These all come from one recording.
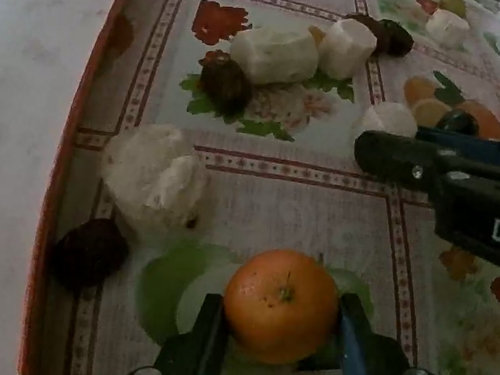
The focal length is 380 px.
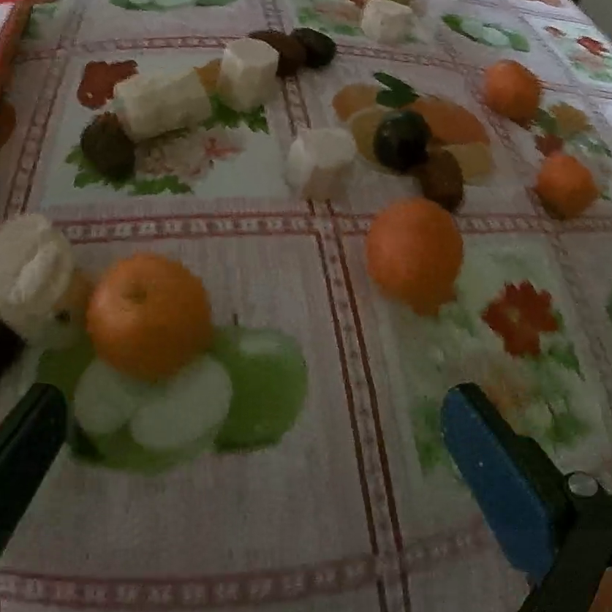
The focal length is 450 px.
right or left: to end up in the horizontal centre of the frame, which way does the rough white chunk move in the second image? Right.
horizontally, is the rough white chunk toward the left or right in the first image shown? Left.
